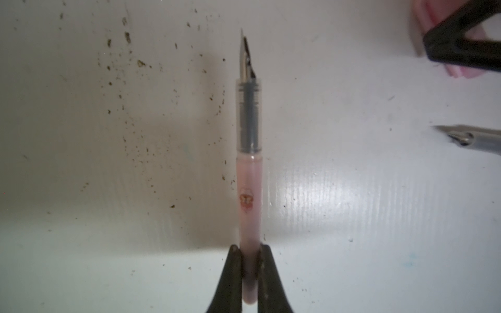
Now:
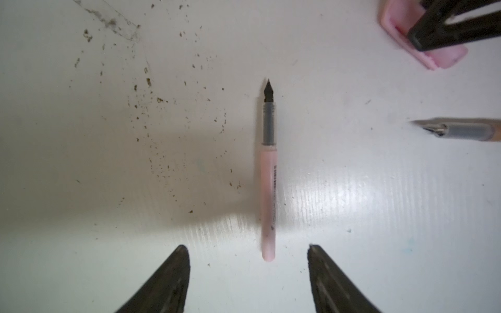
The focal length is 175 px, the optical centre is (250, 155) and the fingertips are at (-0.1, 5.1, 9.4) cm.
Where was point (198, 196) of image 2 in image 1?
[183, 188]
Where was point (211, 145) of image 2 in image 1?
[204, 128]
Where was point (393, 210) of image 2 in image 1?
[400, 221]
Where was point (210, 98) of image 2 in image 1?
[207, 70]
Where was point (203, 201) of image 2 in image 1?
[188, 195]
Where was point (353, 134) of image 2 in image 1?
[369, 134]
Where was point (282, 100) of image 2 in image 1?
[294, 82]
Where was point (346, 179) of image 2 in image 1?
[355, 184]
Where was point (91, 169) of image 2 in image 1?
[44, 143]
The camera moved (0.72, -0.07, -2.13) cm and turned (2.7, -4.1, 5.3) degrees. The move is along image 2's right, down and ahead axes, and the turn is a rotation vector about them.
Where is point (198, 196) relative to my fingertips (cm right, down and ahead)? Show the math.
Match in image 1: (183, 188)
Lens distortion: small
Corrected for the turn = (183, 188) rotated by (-2.7, 4.1, -5.3) degrees = (200, 201)
Disparity in y = 201 − 196 = 5 px, too small to triangulate
Estimated depth ≈ 13.5 cm
Right of the camera ≈ -4.0 cm
Down from the camera ≈ 2.9 cm
From the fingertips = (right, down, depth) − fingertips = (-4.0, 2.9, 13.5) − (-0.1, 5.1, 9.4) = (-3.9, -2.2, 4.1) cm
Between the fingers? no
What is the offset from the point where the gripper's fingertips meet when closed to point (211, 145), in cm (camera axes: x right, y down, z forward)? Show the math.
Match in image 1: (204, 128)
Lens distortion: small
Corrected for the turn = (204, 128) rotated by (-2.7, 4.1, -5.3) degrees = (216, 140)
Disparity in x = 216 − 211 = 5 px, too small to triangulate
Estimated depth ≈ 12.9 cm
Right of the camera = (x − centre x) × depth ÷ focal length = (211 − 250) × 12.9 ÷ 175 = -2.9 cm
Down from the camera = (y − centre y) × depth ÷ focal length = (145 − 155) × 12.9 ÷ 175 = -0.7 cm
From the fingertips = (right, down, depth) − fingertips = (-2.9, -0.7, 12.9) − (-0.1, 5.1, 9.4) = (-2.8, -5.8, 3.5) cm
Between the fingers? no
